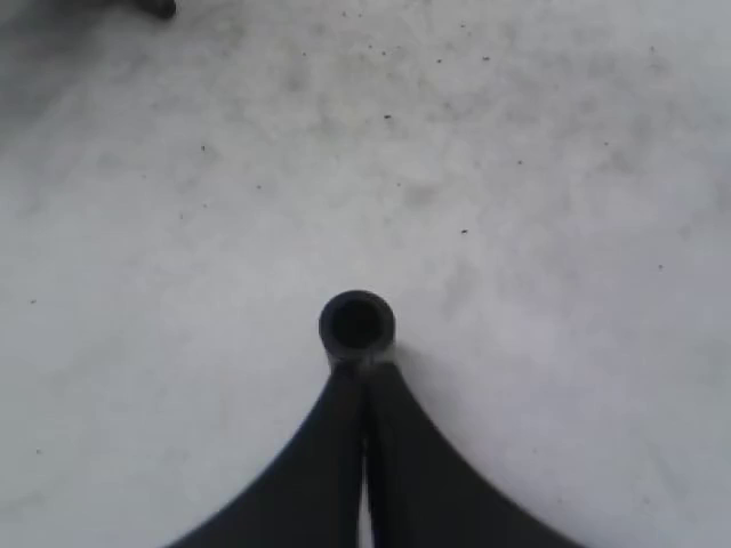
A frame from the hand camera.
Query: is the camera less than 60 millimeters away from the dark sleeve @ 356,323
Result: No.
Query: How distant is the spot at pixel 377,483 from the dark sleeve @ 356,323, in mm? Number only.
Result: 53
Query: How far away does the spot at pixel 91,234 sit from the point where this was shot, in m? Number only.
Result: 0.179
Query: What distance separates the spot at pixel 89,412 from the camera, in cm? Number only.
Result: 15.2
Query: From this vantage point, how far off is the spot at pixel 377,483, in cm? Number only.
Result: 9.4
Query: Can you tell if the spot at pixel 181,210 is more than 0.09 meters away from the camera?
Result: Yes.
